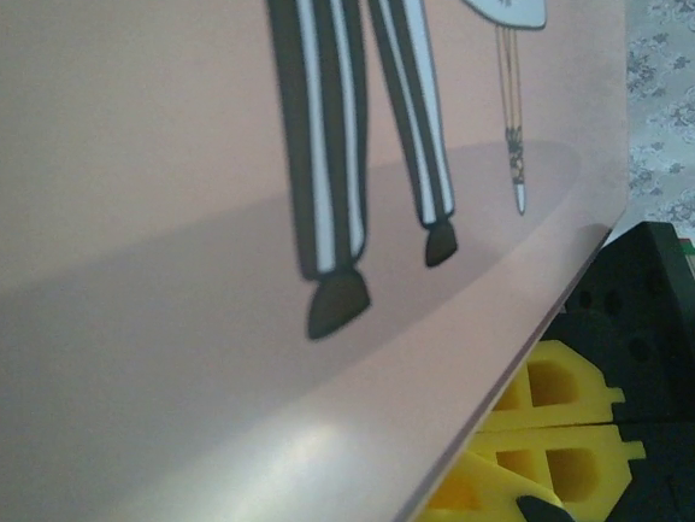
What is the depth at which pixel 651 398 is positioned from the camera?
10.9 cm

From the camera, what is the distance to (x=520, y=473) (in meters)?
0.105

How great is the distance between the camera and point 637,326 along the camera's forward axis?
0.122 metres

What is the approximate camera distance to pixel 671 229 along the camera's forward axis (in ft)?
0.413

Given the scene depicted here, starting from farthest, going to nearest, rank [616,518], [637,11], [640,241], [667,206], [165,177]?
[667,206], [637,11], [640,241], [616,518], [165,177]

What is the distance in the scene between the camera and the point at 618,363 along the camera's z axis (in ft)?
0.365

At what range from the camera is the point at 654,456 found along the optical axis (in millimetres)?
101

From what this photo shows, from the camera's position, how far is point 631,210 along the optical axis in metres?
0.585

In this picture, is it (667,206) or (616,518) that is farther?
(667,206)

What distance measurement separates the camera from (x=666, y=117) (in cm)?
52.6

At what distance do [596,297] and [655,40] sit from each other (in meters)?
0.504

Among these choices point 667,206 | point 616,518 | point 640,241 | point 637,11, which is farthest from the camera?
point 667,206

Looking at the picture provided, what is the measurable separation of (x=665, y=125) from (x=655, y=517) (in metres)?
0.564

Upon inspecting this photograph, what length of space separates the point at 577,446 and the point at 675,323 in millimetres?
39

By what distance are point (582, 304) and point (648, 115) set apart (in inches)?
19.84

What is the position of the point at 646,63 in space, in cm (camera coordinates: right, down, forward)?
(32.4, -21.5, 51.0)

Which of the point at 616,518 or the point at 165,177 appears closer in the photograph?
the point at 165,177

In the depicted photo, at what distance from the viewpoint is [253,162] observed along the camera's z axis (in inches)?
1.95

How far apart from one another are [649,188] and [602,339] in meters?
0.555

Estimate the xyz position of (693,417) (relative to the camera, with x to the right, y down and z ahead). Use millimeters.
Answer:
(77, 35, 105)

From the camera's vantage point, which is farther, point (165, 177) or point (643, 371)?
point (643, 371)

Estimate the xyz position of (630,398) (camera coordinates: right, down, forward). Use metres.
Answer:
(0.065, 0.032, 0.108)
